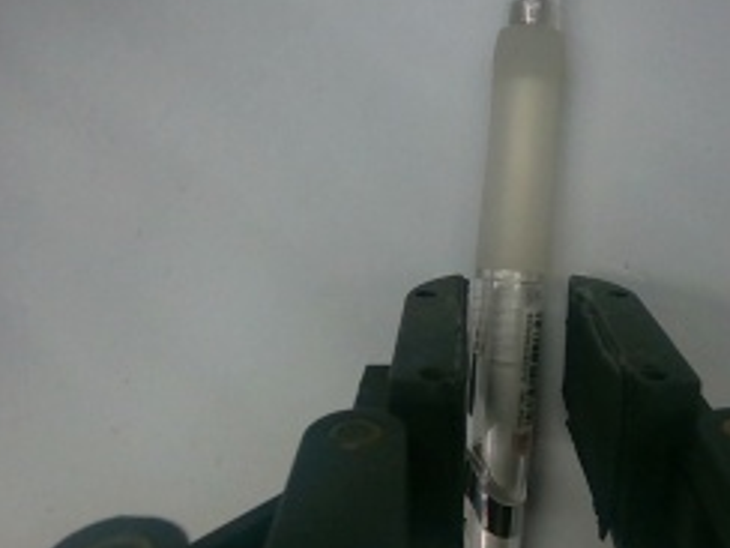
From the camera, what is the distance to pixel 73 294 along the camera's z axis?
158mm

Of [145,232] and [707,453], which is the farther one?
[145,232]

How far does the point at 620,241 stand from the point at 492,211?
2.6cm

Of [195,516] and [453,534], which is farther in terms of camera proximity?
[195,516]

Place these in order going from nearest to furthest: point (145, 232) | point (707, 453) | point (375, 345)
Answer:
point (707, 453) → point (375, 345) → point (145, 232)

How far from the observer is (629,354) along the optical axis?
0.072m

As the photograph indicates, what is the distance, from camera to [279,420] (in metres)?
0.135

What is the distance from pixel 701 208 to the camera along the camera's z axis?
100 mm

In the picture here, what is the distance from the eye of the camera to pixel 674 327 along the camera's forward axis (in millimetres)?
102

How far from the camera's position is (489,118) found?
0.112 metres

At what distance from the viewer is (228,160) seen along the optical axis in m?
0.139

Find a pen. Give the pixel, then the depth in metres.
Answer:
(516,190), 0.102 metres

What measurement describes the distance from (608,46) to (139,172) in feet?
0.329

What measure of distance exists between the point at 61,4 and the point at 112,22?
0.015 meters

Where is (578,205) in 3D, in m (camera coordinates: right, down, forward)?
(0.037, -0.012, 0.107)

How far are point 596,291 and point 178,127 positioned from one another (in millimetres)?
95

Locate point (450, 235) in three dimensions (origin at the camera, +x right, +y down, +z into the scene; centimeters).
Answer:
(1.6, -0.7, 11.9)

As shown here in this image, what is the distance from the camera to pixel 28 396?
0.540 ft
